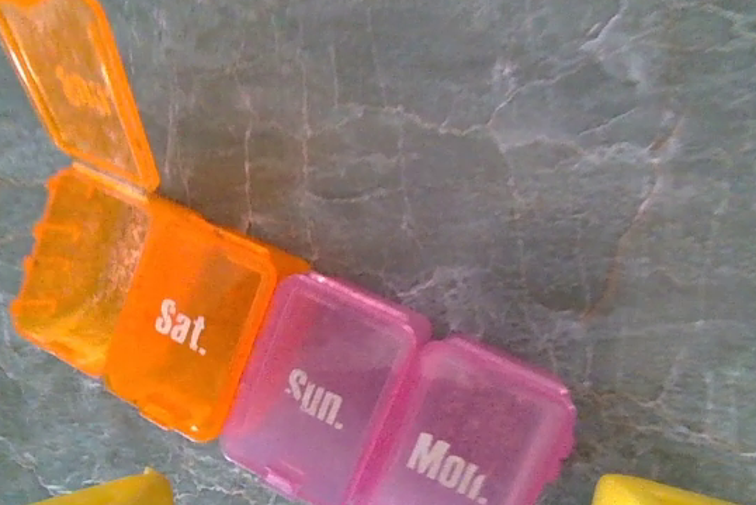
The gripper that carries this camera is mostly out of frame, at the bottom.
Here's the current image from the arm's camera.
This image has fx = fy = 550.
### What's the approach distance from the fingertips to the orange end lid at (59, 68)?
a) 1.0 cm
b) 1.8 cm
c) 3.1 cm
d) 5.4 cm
c

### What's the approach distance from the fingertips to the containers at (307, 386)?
1.5 cm

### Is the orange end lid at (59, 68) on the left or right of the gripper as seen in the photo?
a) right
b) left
b

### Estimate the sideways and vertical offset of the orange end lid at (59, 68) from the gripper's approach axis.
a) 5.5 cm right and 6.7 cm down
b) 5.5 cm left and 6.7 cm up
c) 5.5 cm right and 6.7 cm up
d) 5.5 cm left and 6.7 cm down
b

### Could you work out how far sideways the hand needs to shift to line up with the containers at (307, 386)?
1.4 cm left

